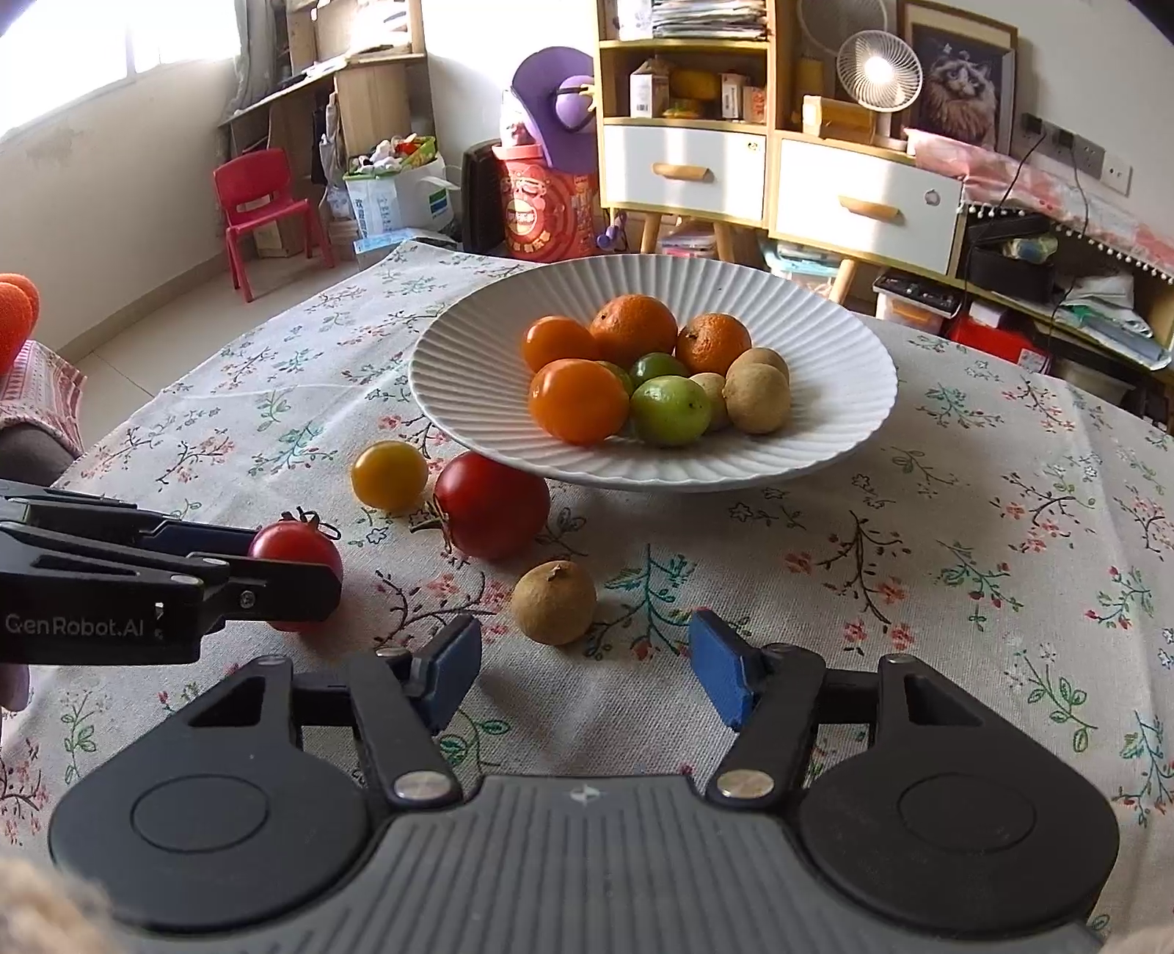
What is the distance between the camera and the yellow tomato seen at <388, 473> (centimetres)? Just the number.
20.4
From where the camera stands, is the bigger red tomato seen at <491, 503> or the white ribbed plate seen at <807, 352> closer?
bigger red tomato
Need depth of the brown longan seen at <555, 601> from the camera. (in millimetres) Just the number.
153
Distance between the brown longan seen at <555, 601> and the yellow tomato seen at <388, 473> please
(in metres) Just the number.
0.093
